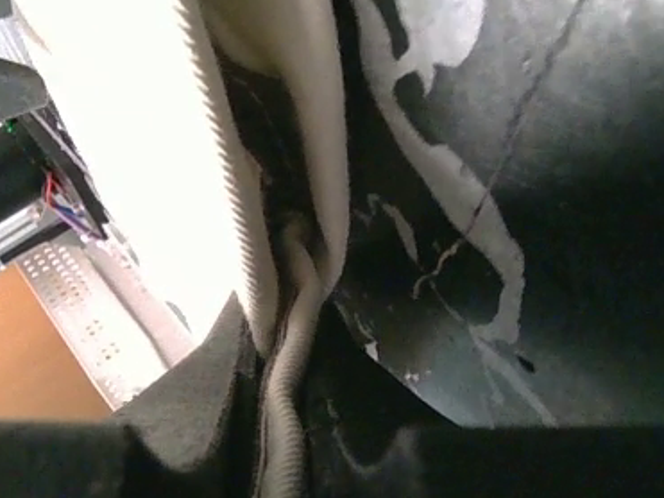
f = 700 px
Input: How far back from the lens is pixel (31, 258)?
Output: I'd say 96.1 cm.
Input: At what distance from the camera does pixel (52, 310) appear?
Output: Close to 90.9 cm.
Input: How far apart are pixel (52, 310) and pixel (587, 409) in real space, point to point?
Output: approx 90.9 cm
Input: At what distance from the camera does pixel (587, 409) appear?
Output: 9.5 cm from the camera.
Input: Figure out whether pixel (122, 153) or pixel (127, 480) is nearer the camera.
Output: That would be pixel (127, 480).
